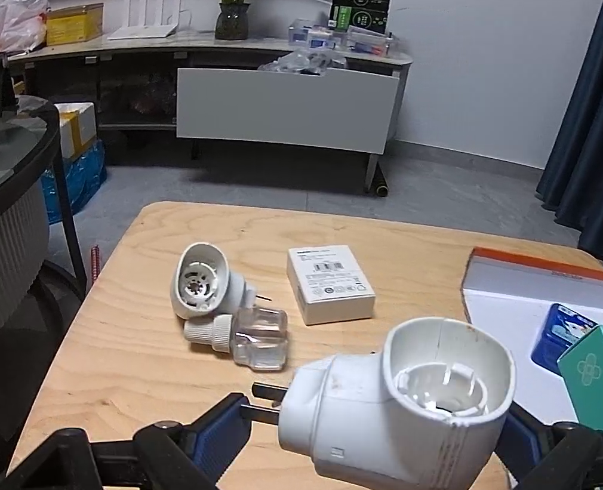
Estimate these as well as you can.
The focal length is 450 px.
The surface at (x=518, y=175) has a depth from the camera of 67.2 in.
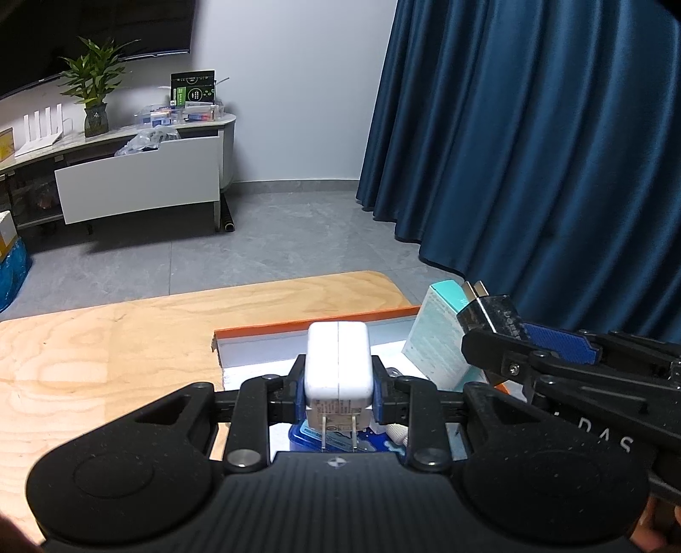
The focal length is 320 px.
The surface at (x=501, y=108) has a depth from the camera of 32.6 in.
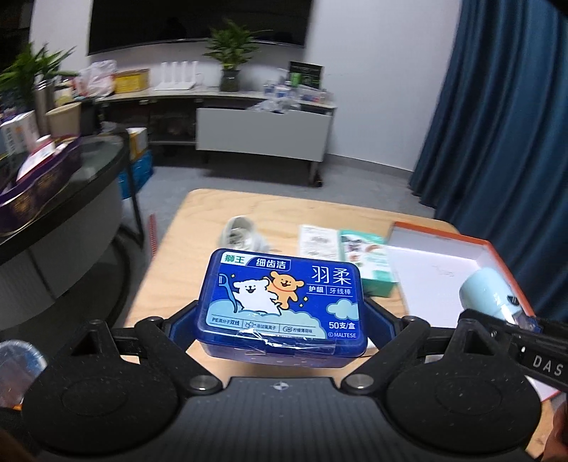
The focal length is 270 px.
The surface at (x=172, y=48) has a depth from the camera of 43.8 in.
